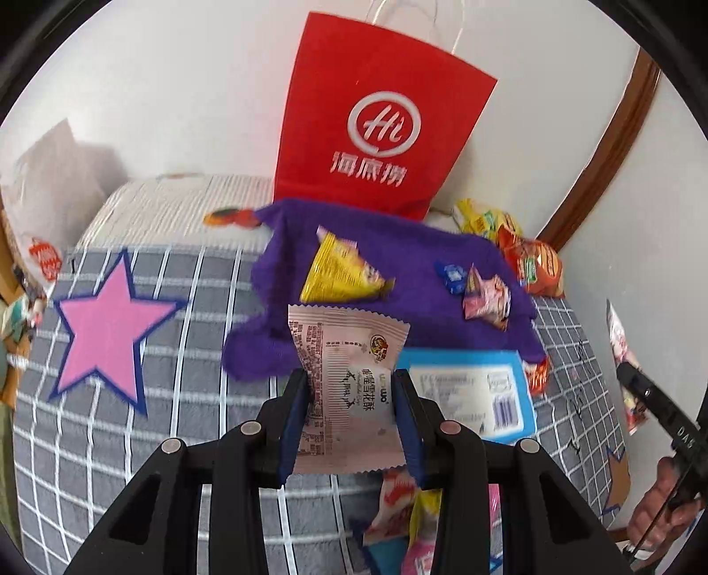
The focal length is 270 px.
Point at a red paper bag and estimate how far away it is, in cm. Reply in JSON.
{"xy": [380, 124], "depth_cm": 25.5}
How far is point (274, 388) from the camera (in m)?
0.215
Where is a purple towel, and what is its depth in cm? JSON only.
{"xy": [398, 252], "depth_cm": 35.3}
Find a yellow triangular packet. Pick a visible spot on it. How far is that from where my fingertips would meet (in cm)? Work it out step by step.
Where the fingertips would meet: at (348, 378), depth ≈ 13.1 cm
Yellow triangular packet: at (336, 270), depth ≈ 25.5 cm
Ahead = object depth − fingertip depth = 25.5 − 13.1 = 12.4 cm
Right of the fingertips ≈ -1.2 cm
Down from the fingertips ≈ -7.0 cm
Distance = √(ahead² + right² + down²) = √(12.4² + (-1.2)² + (-7.0)²) = 14.3 cm
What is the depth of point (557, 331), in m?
0.378
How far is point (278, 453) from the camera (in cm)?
6.8
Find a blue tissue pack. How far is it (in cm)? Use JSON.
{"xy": [469, 394], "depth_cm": 19.2}
